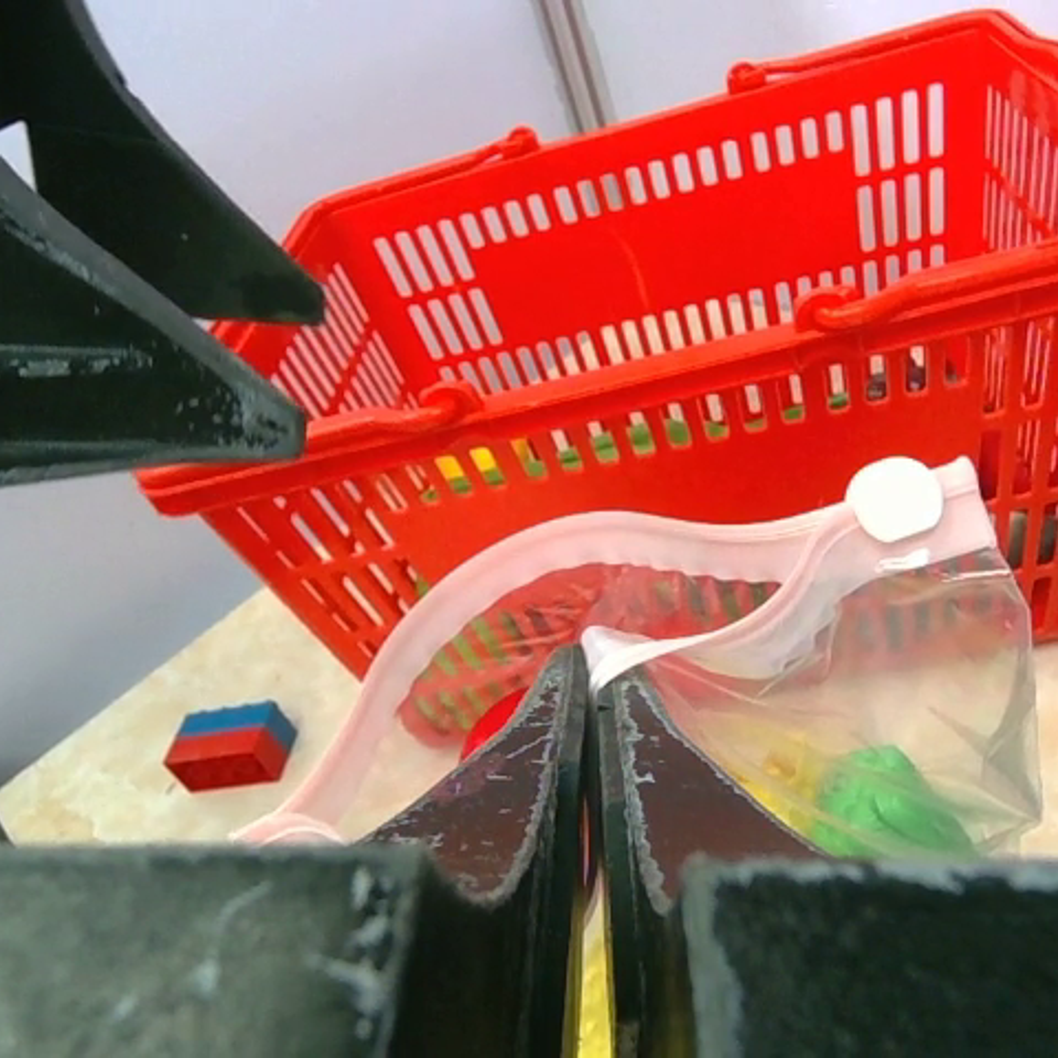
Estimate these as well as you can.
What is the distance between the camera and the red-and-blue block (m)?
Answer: about 0.569 metres
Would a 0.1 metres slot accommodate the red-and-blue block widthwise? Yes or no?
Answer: yes
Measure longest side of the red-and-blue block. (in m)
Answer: about 0.073 metres
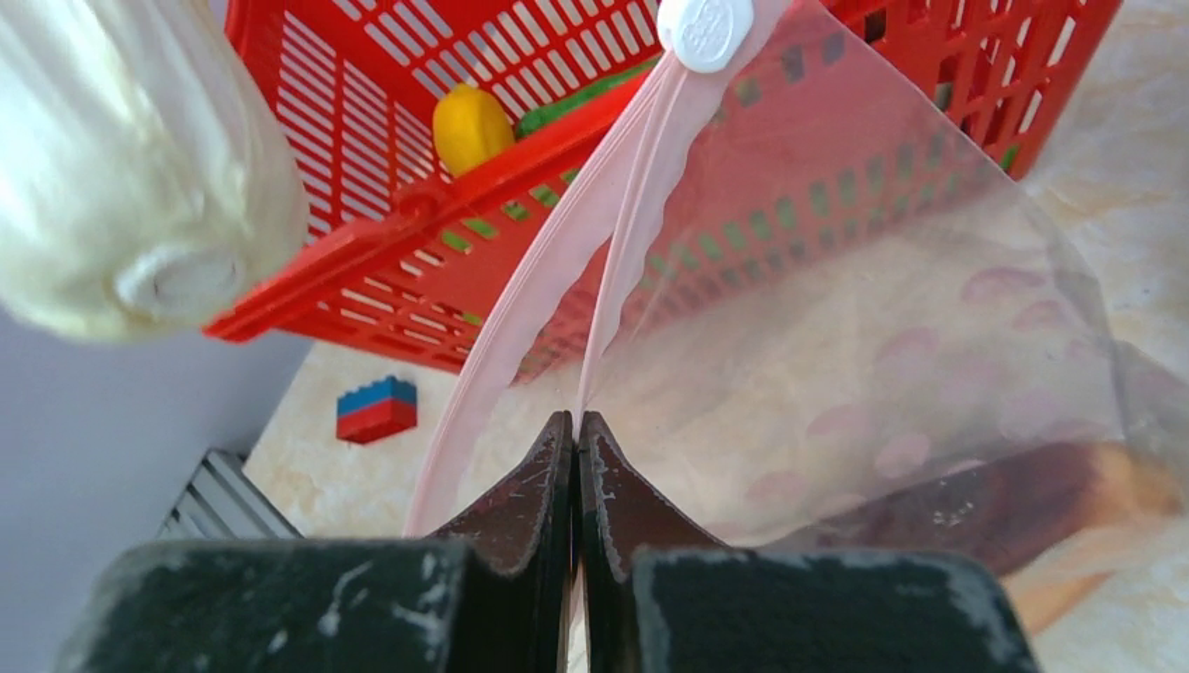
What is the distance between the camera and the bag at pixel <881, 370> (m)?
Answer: about 0.320 metres
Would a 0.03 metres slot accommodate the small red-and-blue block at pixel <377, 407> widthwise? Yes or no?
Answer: no
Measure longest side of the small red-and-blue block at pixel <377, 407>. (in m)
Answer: about 0.070 metres
